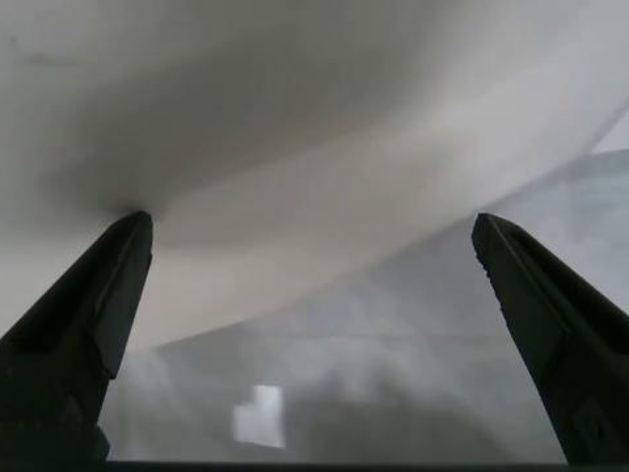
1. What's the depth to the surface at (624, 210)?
Approximately 516 millimetres.
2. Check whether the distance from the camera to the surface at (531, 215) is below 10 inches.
no
